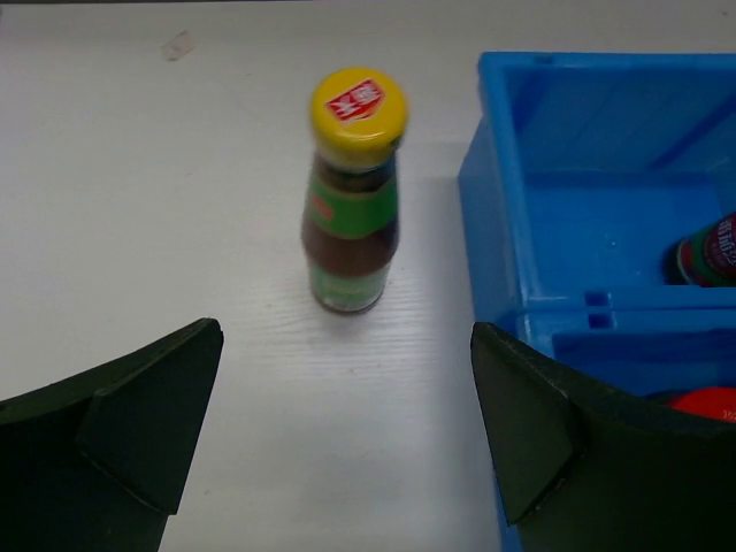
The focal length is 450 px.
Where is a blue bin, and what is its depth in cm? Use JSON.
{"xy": [602, 158], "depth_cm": 34.2}
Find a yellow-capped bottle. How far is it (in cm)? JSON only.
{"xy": [359, 109], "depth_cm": 14.5}
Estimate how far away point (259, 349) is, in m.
0.308
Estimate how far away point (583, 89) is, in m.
0.270
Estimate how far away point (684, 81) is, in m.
0.267
